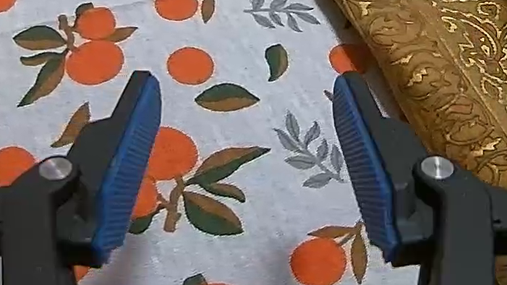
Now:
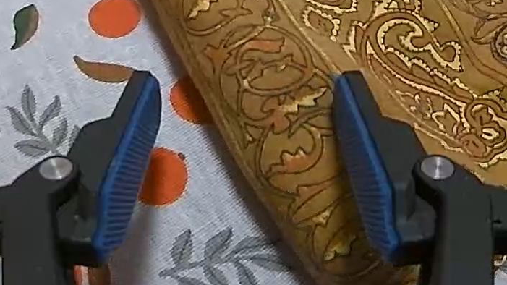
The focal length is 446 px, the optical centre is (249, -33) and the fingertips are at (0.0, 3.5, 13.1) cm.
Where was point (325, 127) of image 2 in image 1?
[501, 164]
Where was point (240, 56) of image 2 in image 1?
[445, 117]
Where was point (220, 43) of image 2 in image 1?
[430, 107]
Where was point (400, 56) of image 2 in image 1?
out of view
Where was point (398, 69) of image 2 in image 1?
out of view
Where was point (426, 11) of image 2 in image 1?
out of view
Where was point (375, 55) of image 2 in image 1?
out of view
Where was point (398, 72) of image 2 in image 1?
out of view
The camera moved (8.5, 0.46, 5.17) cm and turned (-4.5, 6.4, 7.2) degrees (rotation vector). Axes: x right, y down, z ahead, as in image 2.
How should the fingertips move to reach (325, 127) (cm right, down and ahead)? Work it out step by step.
Match in image 1: (501, 164)
Lens distortion: too large to triangulate
Depth ≈ 12.2 cm
Right of the camera ≈ 2.2 cm
Down from the camera ≈ 4.6 cm
From the fingertips = (right, down, depth) − fingertips = (2.2, 4.6, 12.2) − (0.0, 3.5, 13.1) = (2.2, 1.1, -0.9) cm
Between the fingers? maybe
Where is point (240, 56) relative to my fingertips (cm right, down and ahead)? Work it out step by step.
Match in image 1: (445, 117)
Lens distortion: too large to triangulate
Depth ≈ 14.1 cm
Right of the camera = (x − centre x) × depth / focal length = (240 − 249) × 14.1 / 446 = -0.3 cm
Down from the camera = (y − centre y) × depth / focal length = (56 − (-33)) × 14.1 / 446 = 2.8 cm
From the fingertips = (right, down, depth) − fingertips = (-0.3, 2.8, 14.1) − (0.0, 3.5, 13.1) = (-0.3, -0.7, 1.0) cm
Between the fingers? maybe
